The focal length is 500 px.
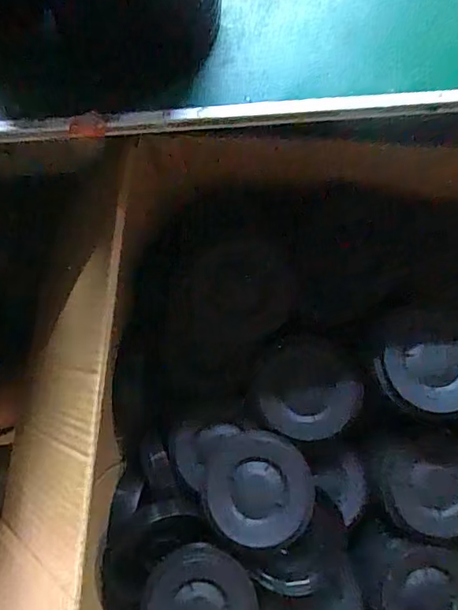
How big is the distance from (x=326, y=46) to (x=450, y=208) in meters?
0.26

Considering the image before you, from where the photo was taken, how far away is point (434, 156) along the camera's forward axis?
20.09 inches

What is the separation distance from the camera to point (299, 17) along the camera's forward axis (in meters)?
0.38

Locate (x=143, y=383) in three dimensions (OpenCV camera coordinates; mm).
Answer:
(-106, 93, 617)

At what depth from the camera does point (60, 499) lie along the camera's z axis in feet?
1.36

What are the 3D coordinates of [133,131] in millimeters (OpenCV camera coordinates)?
(-75, -137, 375)

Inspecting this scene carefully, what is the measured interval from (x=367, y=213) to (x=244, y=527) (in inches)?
14.70

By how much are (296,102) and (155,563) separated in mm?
496

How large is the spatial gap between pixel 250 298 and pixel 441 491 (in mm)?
309

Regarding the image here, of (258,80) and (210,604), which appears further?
(210,604)

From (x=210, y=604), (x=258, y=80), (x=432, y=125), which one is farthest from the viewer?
(x=210, y=604)

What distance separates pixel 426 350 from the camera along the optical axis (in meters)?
0.55

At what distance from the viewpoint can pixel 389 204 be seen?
0.55 metres

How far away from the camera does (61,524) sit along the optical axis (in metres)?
0.41

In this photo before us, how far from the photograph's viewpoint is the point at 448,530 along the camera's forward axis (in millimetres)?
594

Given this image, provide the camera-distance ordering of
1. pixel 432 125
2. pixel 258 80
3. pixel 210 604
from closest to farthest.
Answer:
1. pixel 258 80
2. pixel 432 125
3. pixel 210 604

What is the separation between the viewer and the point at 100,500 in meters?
0.59

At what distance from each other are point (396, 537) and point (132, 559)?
30.0 centimetres

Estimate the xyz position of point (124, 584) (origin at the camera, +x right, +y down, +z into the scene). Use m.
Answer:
(-0.114, 0.299, 0.565)

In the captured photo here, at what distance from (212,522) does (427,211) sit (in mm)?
422

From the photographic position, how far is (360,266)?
58.4 centimetres

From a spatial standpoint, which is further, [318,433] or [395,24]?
[318,433]
